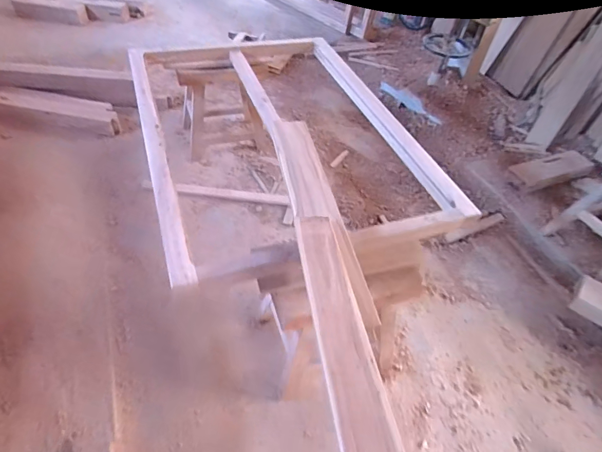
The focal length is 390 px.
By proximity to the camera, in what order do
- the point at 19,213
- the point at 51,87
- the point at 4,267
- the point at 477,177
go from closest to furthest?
1. the point at 4,267
2. the point at 19,213
3. the point at 477,177
4. the point at 51,87

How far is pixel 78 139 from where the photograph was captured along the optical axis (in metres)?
2.238

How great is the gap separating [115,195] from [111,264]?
0.446 metres

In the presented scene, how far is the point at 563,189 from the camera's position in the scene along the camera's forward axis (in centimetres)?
199.6

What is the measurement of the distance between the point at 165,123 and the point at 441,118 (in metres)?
1.706

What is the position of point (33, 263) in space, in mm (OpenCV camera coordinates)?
(-1152, 162, 1677)

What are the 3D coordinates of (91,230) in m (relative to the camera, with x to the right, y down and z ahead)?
(-0.981, 0.020, 1.827)

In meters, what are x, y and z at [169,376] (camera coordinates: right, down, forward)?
(-0.467, 0.536, 1.386)

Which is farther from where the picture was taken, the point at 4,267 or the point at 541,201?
the point at 541,201

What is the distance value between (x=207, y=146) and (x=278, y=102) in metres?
0.667

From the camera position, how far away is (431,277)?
1.801 m

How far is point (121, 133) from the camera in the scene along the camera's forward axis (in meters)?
2.298

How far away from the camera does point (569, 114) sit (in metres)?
2.226

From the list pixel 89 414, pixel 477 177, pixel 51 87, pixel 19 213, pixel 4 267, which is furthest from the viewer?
pixel 51 87

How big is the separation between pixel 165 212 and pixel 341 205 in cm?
112.0

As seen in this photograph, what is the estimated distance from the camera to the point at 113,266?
1687mm

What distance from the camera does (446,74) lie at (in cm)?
251.8

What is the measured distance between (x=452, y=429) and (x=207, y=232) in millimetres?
1264

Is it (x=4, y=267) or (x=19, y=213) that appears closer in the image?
(x=4, y=267)

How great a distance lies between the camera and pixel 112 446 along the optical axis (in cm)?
121.8

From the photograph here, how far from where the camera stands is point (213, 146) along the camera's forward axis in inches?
89.83

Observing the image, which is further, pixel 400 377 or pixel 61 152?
pixel 61 152

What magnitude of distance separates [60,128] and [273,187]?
1.308 meters
